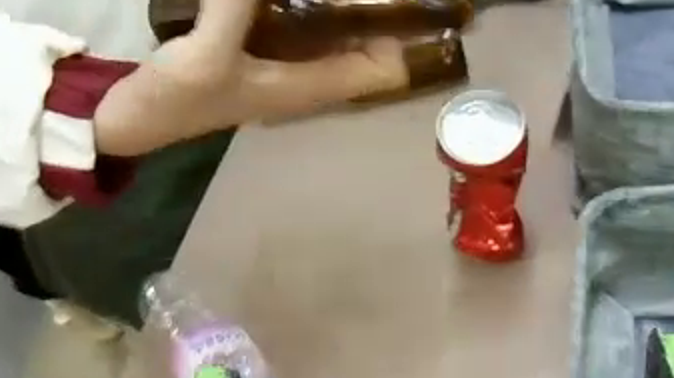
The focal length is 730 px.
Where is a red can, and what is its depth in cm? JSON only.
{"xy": [481, 129], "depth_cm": 41.0}
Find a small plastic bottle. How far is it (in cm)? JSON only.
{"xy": [205, 339], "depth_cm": 44.7}
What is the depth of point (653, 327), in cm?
39.7
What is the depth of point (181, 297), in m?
0.50
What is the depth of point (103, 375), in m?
1.68
